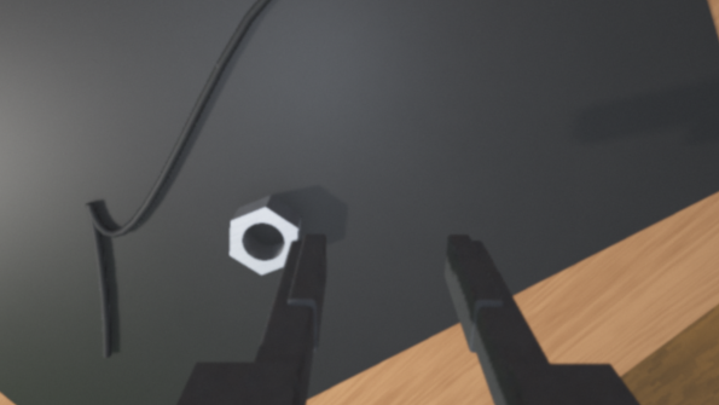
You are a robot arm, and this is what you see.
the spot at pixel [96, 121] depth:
21.5 cm.
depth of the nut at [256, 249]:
23.2 cm.
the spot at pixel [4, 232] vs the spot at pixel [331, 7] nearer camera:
The spot at pixel [331, 7].
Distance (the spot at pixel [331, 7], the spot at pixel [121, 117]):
11.1 cm.
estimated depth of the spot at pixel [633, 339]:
26.8 cm.
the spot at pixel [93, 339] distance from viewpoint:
26.1 cm.
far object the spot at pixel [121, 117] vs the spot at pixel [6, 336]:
The spot at pixel [6, 336].
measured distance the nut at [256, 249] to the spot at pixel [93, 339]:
11.8 cm.
